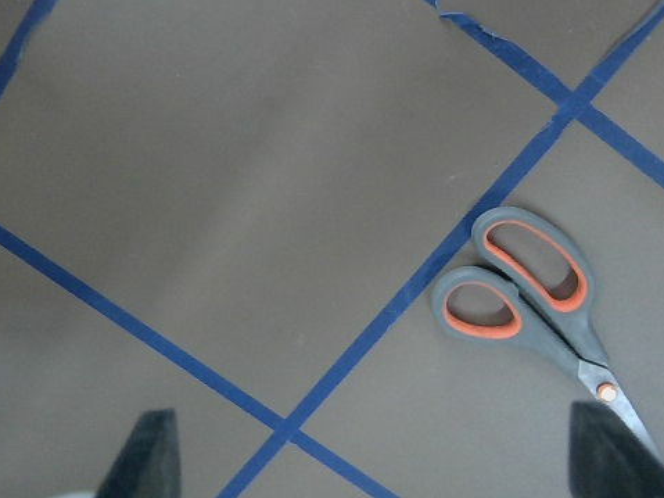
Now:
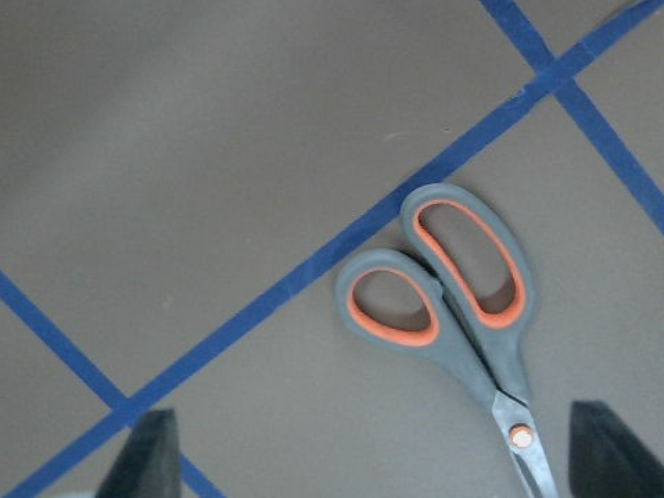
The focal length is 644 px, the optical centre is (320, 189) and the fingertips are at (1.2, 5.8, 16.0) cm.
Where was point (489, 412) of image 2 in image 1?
[576, 377]
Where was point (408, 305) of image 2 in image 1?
[493, 306]
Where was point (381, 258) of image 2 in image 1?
[464, 275]
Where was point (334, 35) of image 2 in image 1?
[391, 111]
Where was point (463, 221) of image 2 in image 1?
[523, 232]
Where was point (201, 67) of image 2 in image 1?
[292, 155]
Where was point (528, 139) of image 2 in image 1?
[563, 158]
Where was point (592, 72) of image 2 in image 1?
[605, 95]
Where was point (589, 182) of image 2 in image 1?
[621, 181]
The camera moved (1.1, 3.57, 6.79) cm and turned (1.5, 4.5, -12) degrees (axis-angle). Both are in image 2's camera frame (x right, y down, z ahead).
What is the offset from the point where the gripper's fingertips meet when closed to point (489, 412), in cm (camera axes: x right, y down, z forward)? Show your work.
In image 1: (576, 377)
Lens distortion: small
Without the rotation = (576, 377) rotated by (-1.5, -4.5, 12) degrees = (476, 434)
Disparity in y = 434 - 412 = 22 px
Pixels from centre = 434 - 189 = 245 px
Depth = (focal length * move down - pixels from centre * move ahead) / disparity = (644 * 3.57 - 245 * 6.79) / 22 = (2299.08 - 1663.55) / 22 = 635.53 / 22 = 28.9 cm
Right of the camera = (x - centre x) * depth / focal length = (489 - 320) * 28.9 / 644 = 7.6 cm
Down from the camera = (y - centre y) * depth / focal length = (412 - 189) * 28.9 / 644 = 10.0 cm
Offset = (right, down, depth) - fingertips = (7.6, 10.0, 28.9) - (1.2, 5.8, 16.0) = (6.4, 4.2, 12.9) cm
Would the fingertips close on that exact spot? no
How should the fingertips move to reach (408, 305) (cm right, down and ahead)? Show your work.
In image 1: (493, 306)
Lens distortion: small
Without the rotation = (493, 306) rotated by (-1.5, -4.5, 12) degrees = (412, 349)
Disparity in y = 349 - 305 = 44 px
Pixels from centre = 349 - 189 = 160 px
Depth = (focal length * move down - pixels from centre * move ahead) / disparity = (644 * 3.57 - 160 * 6.79) / 44 = (2299.08 - 1086.4) / 44 = 1212.68 / 44 = 27.6 cm
Right of the camera = (x - centre x) * depth / focal length = (408 - 320) * 27.6 / 644 = 3.8 cm
Down from the camera = (y - centre y) * depth / focal length = (305 - 189) * 27.6 / 644 = 5.0 cm
Offset = (right, down, depth) - fingertips = (3.8, 5.0, 27.6) - (1.2, 5.8, 16.0) = (2.6, -0.8, 11.6) cm
Would the fingertips close on that exact spot? no
